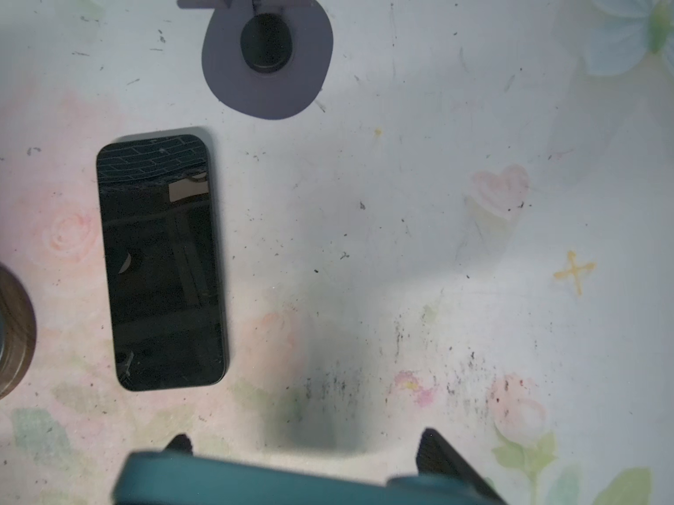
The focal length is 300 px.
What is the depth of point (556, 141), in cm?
19.3
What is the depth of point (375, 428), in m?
0.193
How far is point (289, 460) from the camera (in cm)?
19.3
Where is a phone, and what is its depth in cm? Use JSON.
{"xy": [154, 175], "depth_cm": 19.1}
